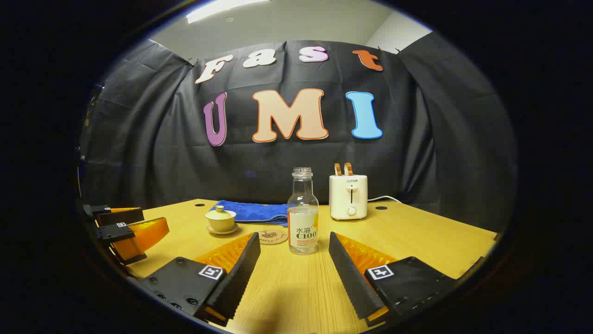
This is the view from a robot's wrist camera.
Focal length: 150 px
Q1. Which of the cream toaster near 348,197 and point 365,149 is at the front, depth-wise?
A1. The cream toaster near 348,197

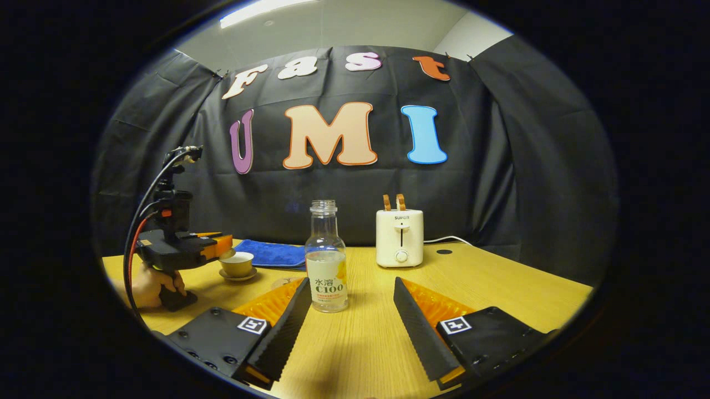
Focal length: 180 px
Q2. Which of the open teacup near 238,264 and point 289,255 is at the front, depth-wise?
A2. The open teacup near 238,264

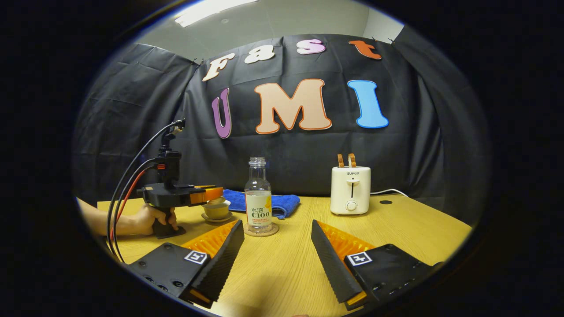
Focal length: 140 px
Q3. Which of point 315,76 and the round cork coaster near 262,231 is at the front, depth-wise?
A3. The round cork coaster near 262,231

